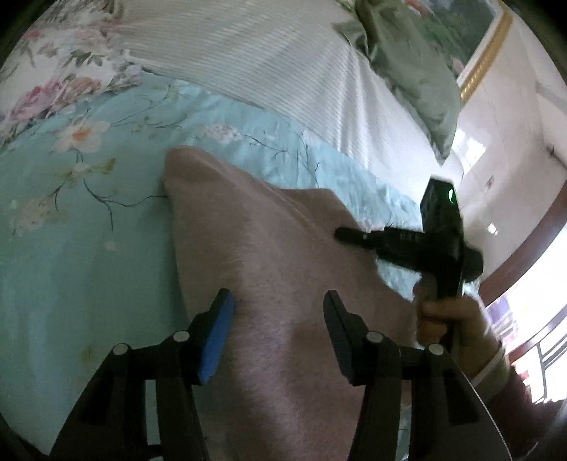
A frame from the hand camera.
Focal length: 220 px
What's the camera depth reading for the spot at (100, 283)? Roughly is fine.

around 131 mm

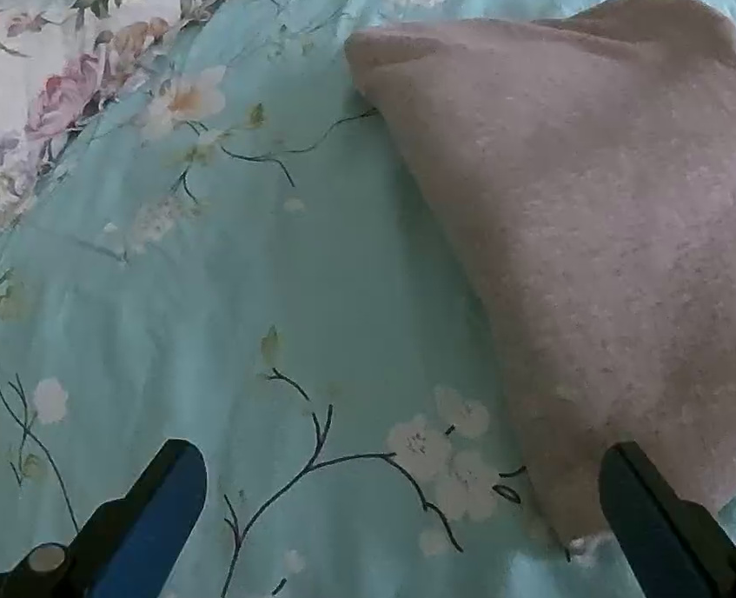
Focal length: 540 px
What's the camera depth reading for the spot at (569, 441)? Roughly is fine.

around 171 mm

